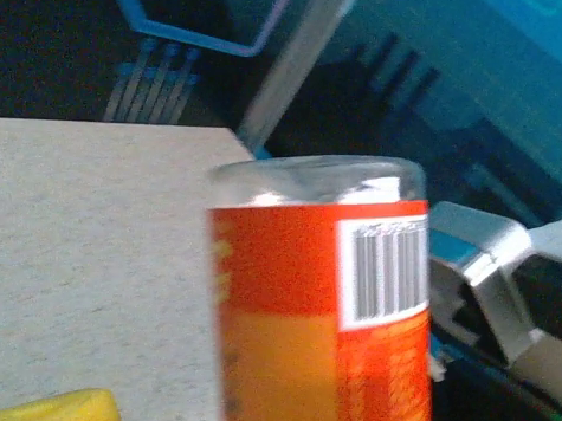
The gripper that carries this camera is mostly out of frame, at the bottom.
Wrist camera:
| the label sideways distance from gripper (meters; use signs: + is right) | -0.014 |
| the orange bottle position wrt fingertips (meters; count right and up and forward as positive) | -0.006, +0.007, +0.010 |
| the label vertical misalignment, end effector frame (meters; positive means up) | +0.026 |
